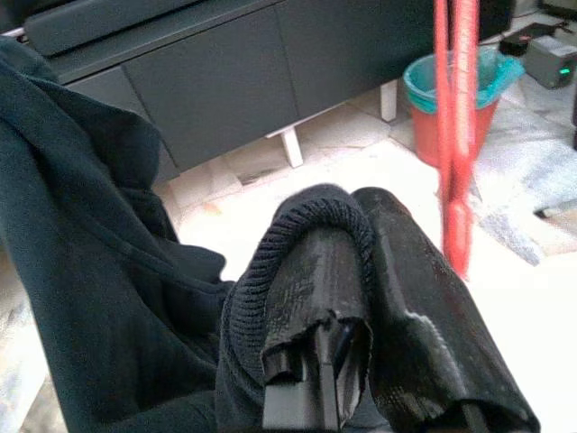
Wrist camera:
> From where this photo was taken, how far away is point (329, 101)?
106.2 cm.
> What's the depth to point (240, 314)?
7.8 cm.
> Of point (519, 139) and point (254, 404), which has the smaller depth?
Point (254, 404).
